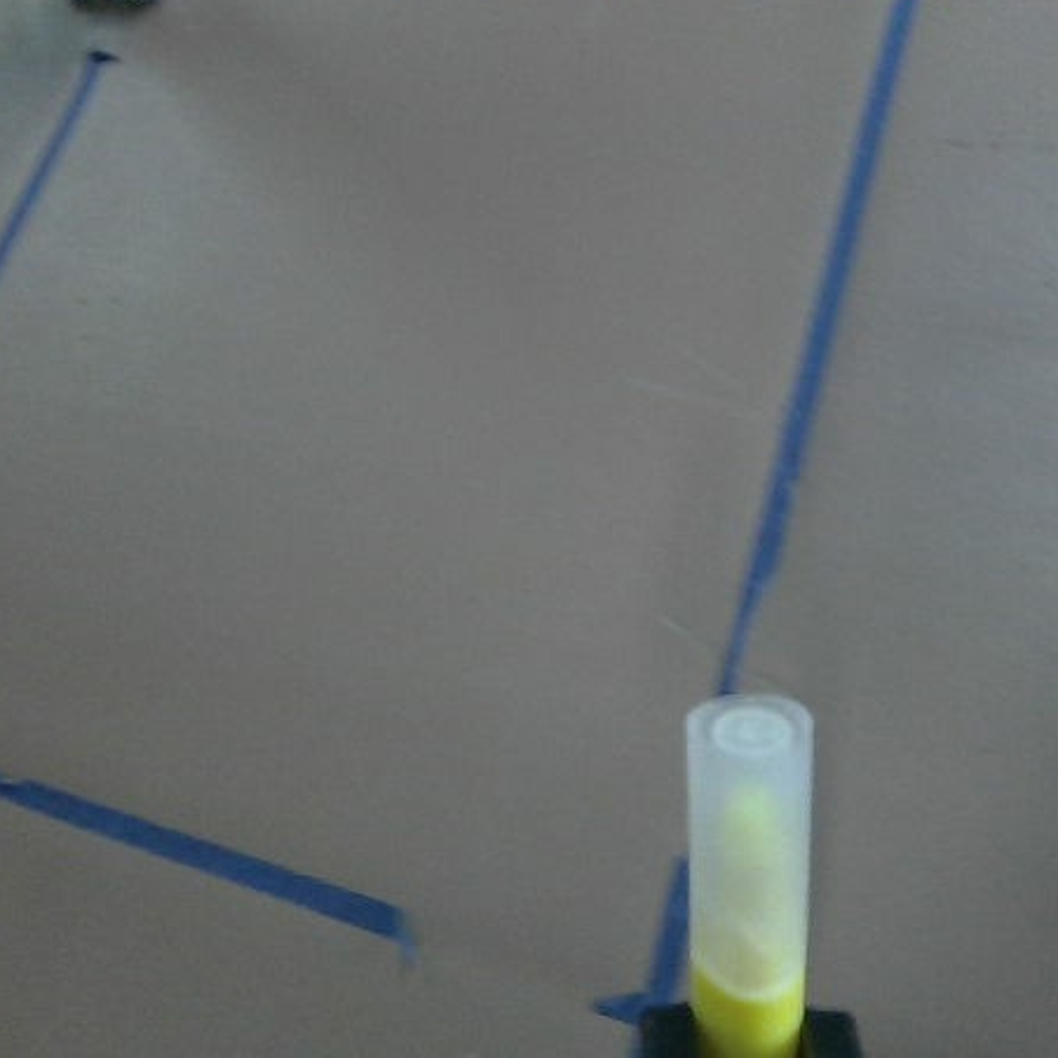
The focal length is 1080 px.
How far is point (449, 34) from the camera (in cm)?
50.5
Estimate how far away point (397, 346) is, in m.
0.446
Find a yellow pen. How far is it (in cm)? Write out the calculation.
Pixel: (747, 742)
Opposite edges: (690, 876), (808, 876)
Span in pixels = 808 - 690 = 118 px
Physical span ~ 1.5 cm
Distance from the camera = focal length * physical span / span in pixels = 1080 * 1.5 / 118 = 13.7 cm
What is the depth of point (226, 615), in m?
0.417
